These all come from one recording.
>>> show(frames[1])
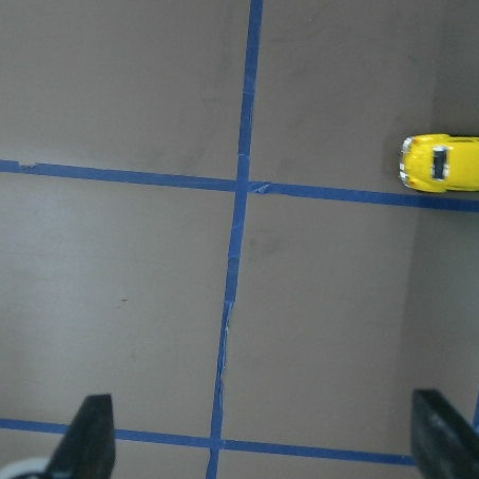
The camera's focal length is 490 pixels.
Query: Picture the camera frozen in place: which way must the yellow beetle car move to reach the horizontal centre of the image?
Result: Left
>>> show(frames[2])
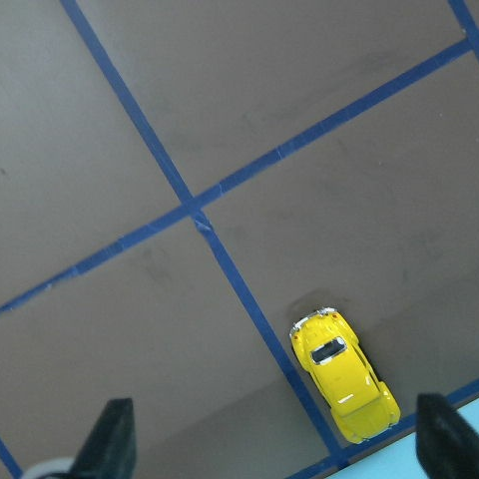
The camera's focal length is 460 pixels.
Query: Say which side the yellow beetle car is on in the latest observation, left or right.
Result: Right
